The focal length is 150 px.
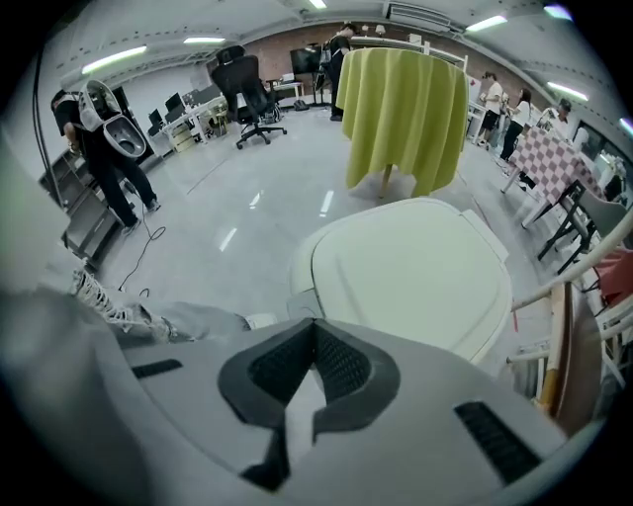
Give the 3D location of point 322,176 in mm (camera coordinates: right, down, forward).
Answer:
(26, -486, 968)

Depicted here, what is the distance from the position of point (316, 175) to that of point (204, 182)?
107.3cm

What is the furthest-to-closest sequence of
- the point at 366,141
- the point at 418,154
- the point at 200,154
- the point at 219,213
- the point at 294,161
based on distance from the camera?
the point at 200,154, the point at 294,161, the point at 219,213, the point at 366,141, the point at 418,154

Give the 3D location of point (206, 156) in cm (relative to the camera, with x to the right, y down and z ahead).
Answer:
(-162.0, -129.2, 162.8)

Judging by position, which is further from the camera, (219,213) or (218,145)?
(218,145)

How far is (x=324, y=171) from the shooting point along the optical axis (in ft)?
3.311

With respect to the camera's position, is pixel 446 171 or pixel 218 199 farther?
pixel 218 199

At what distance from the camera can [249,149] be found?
57.66 inches

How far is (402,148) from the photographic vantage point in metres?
0.522

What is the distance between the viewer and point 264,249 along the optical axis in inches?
25.97

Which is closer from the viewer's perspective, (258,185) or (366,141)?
(366,141)

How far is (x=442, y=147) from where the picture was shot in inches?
17.57

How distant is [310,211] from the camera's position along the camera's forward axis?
77.5cm

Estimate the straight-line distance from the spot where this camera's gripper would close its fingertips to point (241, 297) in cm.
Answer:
54.7

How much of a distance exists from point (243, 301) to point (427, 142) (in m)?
1.002

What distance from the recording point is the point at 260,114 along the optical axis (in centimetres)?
124.9

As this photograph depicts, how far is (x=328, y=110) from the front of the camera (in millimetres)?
2790

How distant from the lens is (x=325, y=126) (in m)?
1.819

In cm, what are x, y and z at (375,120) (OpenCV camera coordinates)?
(24.4, -55.1, 50.6)

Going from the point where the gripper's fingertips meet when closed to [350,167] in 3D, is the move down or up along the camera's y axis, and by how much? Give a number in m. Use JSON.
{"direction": "up", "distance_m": 0.472}

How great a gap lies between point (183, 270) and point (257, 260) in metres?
0.442

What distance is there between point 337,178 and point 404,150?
49.1 cm

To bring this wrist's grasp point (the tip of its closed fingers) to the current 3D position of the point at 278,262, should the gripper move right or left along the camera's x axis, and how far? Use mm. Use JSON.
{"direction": "left", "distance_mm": 167}

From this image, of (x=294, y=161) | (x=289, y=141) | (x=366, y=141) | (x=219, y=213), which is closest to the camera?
(x=366, y=141)

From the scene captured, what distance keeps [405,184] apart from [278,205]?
838 mm

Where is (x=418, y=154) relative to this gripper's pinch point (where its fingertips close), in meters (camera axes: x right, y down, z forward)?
(0.450, -0.463, 0.418)

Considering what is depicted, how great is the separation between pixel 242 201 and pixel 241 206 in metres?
0.052
